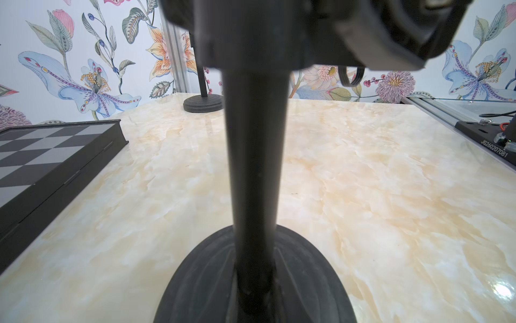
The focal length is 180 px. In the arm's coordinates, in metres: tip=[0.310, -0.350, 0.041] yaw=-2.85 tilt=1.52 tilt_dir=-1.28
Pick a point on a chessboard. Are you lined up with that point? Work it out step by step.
Chessboard: pixel (52, 157)
Going straight down, the gripper lands at: (257, 303)
Offset right in the picture ≈ -0.221 m
Offset up in the picture ≈ 0.114 m
Picture right, in the arm's axes = (cos(yaw), sin(yaw)) = (cos(-2.85), sin(-2.85)) = (-0.958, -0.287)
Picture up, in the arm's axes = (-sin(yaw), cos(yaw)) = (0.287, -0.958)
Move = offset right × picture right + offset up × picture up = -0.221 × (-0.958, -0.287) + 0.114 × (0.287, -0.958) = (0.244, -0.046) m
New position = tip + move = (0.310, -0.350) + (0.244, -0.046) = (0.554, -0.396) m
Distance to move = √(0.244² + (-0.046)²) = 0.248 m
Lined up (within 0.02 m)? 0.248 ≥ 0.02, so no
